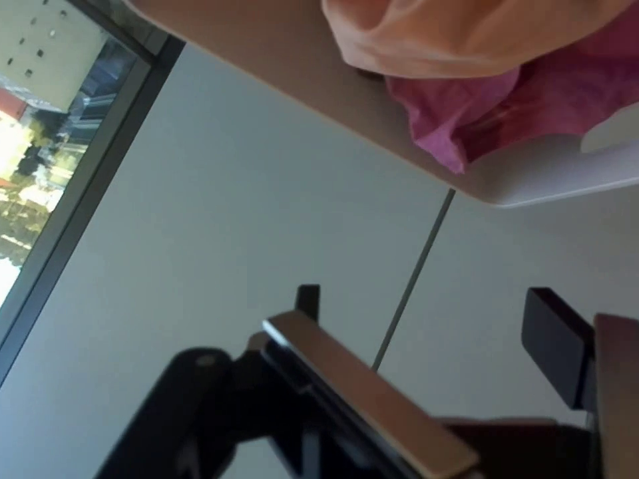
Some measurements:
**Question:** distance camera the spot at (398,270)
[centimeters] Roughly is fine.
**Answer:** Approximately 77 cm.

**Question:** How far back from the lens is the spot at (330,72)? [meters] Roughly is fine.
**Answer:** Roughly 0.43 m.

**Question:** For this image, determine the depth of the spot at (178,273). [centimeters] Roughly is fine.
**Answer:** Close to 100 cm.

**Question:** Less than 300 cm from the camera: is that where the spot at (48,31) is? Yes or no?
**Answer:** Yes

